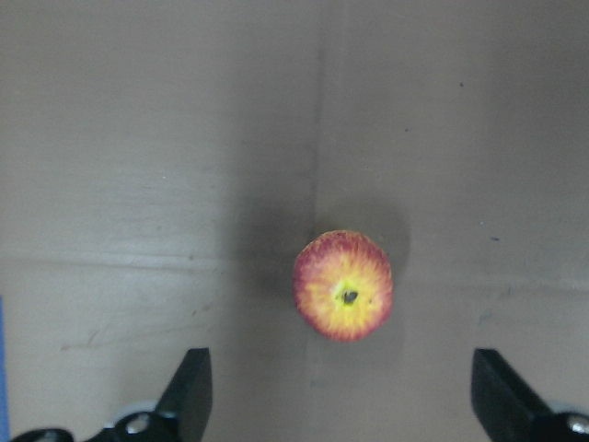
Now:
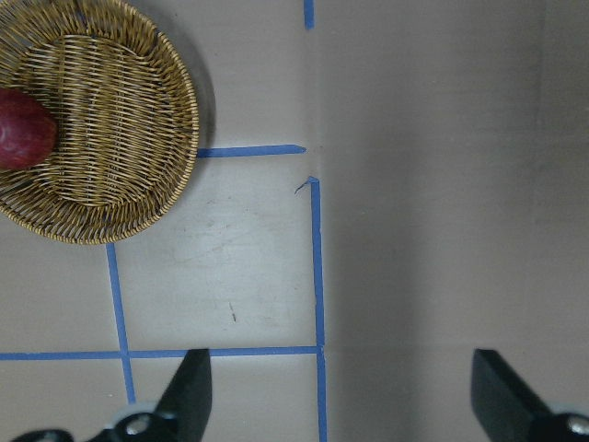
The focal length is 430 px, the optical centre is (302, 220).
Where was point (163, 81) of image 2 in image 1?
out of view
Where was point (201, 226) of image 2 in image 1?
out of view
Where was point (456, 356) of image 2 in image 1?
out of view
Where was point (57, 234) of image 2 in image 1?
out of view
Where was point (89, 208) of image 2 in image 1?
out of view
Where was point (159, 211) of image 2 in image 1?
out of view
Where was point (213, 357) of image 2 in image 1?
out of view
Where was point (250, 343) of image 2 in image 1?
out of view
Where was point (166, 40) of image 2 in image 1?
out of view
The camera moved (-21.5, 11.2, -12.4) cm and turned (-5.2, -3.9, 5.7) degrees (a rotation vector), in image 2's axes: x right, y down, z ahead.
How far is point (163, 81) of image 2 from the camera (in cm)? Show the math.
Match in image 1: out of view, so can't triangulate
Depth by eye: about 44.0 cm
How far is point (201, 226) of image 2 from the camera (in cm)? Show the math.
Match in image 1: out of view, so can't triangulate
Depth by eye: about 48.3 cm
